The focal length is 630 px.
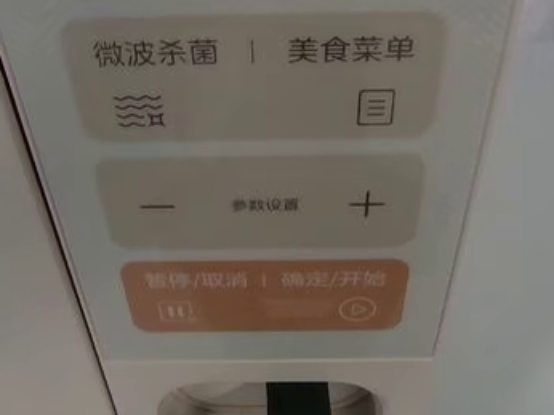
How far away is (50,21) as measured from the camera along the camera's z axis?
0.092 metres

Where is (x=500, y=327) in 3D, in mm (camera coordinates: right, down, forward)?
(82, 44, 235)

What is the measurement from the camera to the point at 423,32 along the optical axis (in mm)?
93

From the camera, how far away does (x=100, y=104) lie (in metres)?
0.102

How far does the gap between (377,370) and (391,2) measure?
0.093 metres

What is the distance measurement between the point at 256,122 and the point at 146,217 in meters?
0.030

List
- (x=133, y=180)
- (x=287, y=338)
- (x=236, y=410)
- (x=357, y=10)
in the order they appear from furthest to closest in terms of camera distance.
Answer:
(x=236, y=410) > (x=287, y=338) > (x=133, y=180) > (x=357, y=10)

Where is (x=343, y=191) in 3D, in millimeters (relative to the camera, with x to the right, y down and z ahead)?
(12, -3, 114)

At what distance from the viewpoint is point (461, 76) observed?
9.8cm

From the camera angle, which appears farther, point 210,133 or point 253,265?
point 253,265

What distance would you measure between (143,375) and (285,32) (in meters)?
0.096

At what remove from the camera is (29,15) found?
0.091 meters

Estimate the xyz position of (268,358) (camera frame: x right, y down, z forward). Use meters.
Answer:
(-0.002, 0.036, 0.154)

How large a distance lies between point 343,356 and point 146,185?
0.066 meters

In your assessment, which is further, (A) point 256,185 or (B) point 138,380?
(B) point 138,380

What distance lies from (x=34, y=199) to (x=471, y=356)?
0.167 metres

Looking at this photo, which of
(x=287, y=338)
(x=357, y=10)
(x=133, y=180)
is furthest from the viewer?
(x=287, y=338)

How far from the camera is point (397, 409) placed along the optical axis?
17.3 centimetres

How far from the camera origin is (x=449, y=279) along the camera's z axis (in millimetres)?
131

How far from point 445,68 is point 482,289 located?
16.8 cm

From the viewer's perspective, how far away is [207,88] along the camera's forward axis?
9.9 cm

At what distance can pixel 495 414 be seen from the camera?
0.211 metres

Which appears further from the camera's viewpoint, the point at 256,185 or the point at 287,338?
the point at 287,338
